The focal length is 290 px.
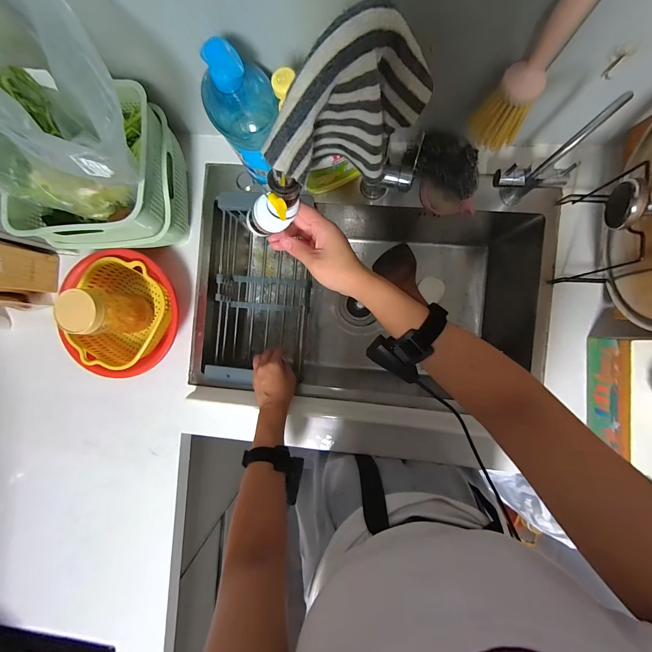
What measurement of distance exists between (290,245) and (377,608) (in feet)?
1.165

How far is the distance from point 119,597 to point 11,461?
1.267ft

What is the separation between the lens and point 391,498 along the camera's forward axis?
15.85 inches

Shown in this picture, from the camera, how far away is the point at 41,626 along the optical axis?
2.019ft

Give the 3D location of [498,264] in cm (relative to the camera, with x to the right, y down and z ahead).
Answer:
(38.5, -13.8, 65.5)

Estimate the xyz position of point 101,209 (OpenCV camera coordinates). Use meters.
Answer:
(-0.355, -0.185, 0.466)

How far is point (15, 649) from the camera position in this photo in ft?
1.906

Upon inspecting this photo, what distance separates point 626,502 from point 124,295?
0.700 meters

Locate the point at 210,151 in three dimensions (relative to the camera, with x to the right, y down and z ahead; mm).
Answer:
(-230, -349, 586)

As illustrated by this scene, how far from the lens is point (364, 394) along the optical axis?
0.591 metres

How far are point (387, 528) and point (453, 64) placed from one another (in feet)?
2.052

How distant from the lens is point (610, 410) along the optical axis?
47.3cm

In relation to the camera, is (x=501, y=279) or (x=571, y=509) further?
(x=501, y=279)

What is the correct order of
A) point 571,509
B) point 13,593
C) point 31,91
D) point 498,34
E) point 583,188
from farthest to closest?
point 13,593 → point 583,188 → point 31,91 → point 498,34 → point 571,509

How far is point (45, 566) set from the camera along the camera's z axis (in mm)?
607

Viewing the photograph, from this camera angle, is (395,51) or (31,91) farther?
(31,91)

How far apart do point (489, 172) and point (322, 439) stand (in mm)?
590

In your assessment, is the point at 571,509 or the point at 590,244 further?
the point at 590,244

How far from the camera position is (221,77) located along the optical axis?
0.353 m

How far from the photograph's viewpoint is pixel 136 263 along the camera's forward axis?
52.5 cm

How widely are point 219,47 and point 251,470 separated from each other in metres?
0.528

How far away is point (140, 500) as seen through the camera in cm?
60.2

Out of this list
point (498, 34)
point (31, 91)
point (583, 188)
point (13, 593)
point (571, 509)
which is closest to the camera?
point (571, 509)
